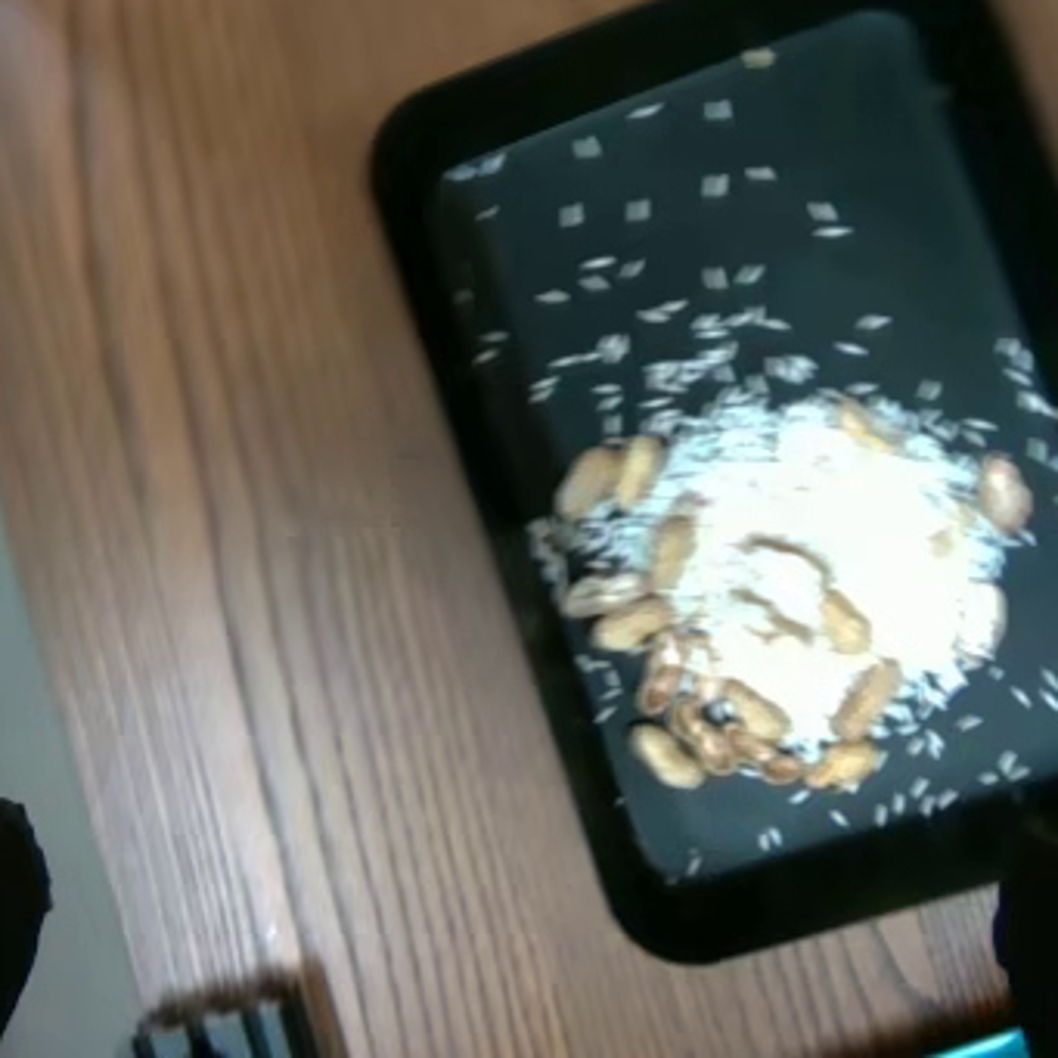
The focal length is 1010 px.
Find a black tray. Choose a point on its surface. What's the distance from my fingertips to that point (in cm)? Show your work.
Where the fingertips would meet: at (513, 859), depth ≈ 9.5 cm
Black tray: at (888, 122), depth ≈ 31.9 cm
Ahead = object depth − fingertip depth = 31.9 − 9.5 = 22.4 cm
Right of the fingertips ≈ 11.7 cm
Down from the fingertips ≈ -15.4 cm
Straight-line distance = √(ahead² + right² + down²) = √(22.4² + 11.7² + (-15.4)²) = 29.6 cm
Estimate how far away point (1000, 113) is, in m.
0.29
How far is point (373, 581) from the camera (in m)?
0.34
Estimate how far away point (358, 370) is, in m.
0.34
